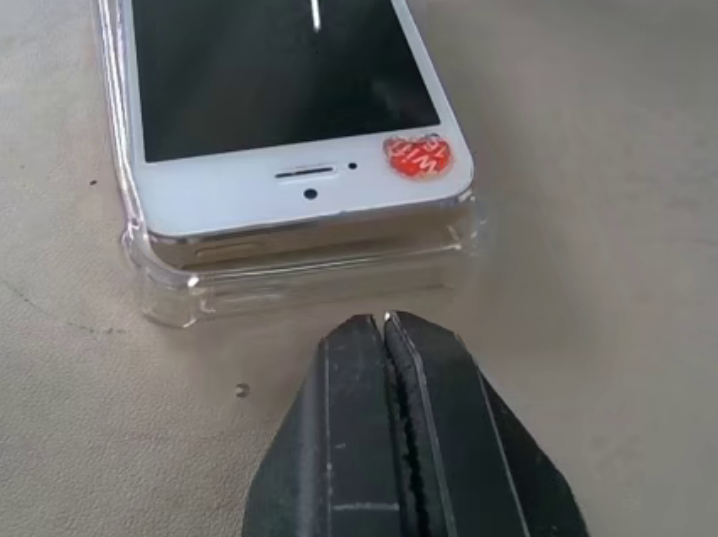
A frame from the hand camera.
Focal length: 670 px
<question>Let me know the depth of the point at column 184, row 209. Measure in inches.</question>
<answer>About 4.0 in.</answer>
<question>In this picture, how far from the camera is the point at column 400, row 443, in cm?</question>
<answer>About 6.7 cm.</answer>
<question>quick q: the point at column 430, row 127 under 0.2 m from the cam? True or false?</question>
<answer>True.</answer>
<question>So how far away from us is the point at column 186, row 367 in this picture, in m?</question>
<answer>About 0.101 m.</answer>
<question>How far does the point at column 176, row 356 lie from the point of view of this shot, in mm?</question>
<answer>About 102 mm.</answer>
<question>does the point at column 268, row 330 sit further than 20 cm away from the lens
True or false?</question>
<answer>False.</answer>
